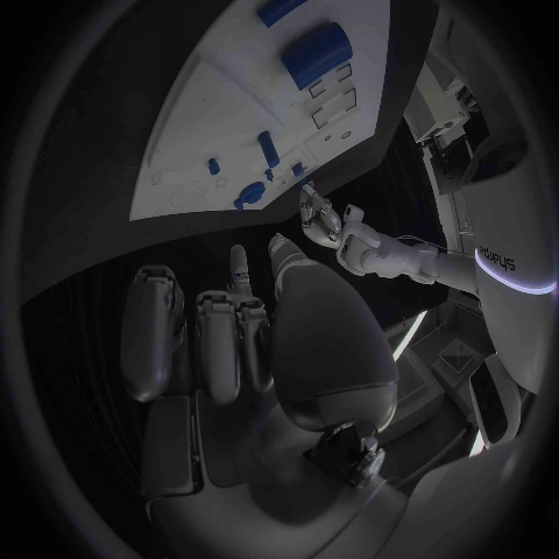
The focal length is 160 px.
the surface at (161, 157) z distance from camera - 11.8 centimeters
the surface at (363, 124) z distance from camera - 23.1 centimeters
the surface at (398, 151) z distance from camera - 92.8 centimeters
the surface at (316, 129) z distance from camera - 22.4 centimeters
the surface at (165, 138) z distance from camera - 10.3 centimeters
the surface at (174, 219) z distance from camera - 27.3 centimeters
